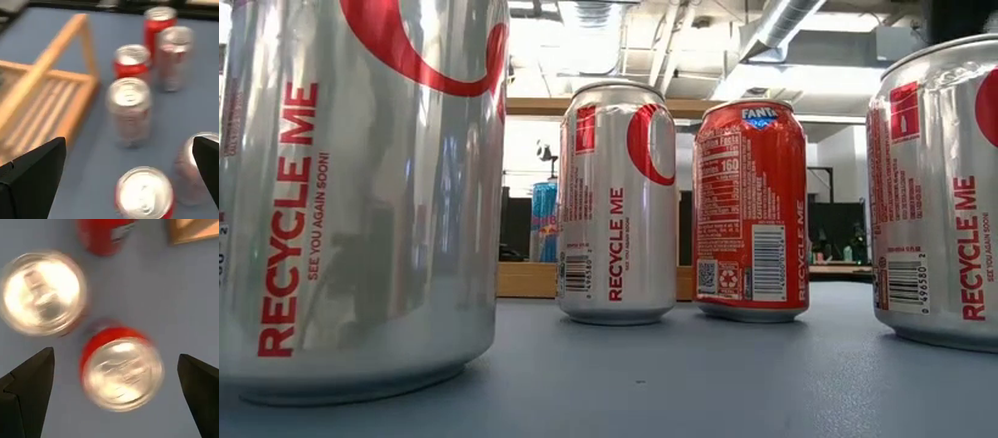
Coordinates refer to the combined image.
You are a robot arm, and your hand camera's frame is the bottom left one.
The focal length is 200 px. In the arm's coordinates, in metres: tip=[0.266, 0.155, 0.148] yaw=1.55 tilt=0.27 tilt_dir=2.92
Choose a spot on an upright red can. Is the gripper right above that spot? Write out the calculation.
Upright red can: pixel (120, 368)
Going straight down, the gripper lands at: (116, 349)
Gap right in the image ≈ 0.002 m
Gap up in the image ≈ -0.014 m
Image right, in the arm's axes = (cos(yaw), sin(yaw)) = (cos(1.55), sin(1.55)) = (0.021, 1.000)
Image up, in the arm's axes = (-sin(yaw), cos(yaw)) = (-1.000, 0.021)
Move = gap right × image right + gap up × image up = 0.002 × (0.021, 1.000) + (-0.014) × (-1.000, 0.021) = (0.014, 0.002) m
Goal = tip + move = (0.266, 0.155) + (0.014, 0.002) = (0.280, 0.157) m
Length of the move = √(0.014² + 0.002²) = 0.014 m
Lined up (within 0.02 m)? 0.014 < 0.02, so yes
